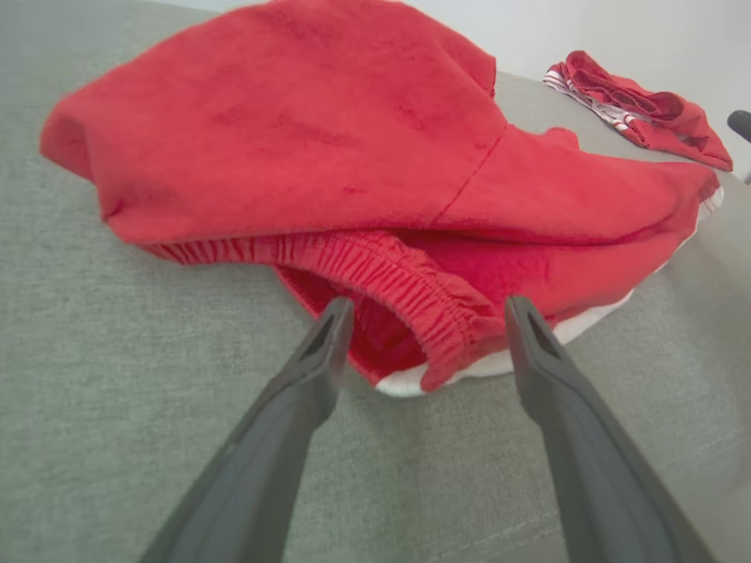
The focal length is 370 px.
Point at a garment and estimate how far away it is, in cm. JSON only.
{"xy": [659, 120], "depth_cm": 39.6}
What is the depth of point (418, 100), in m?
0.172
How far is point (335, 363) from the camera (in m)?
0.089
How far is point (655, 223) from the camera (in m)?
0.242
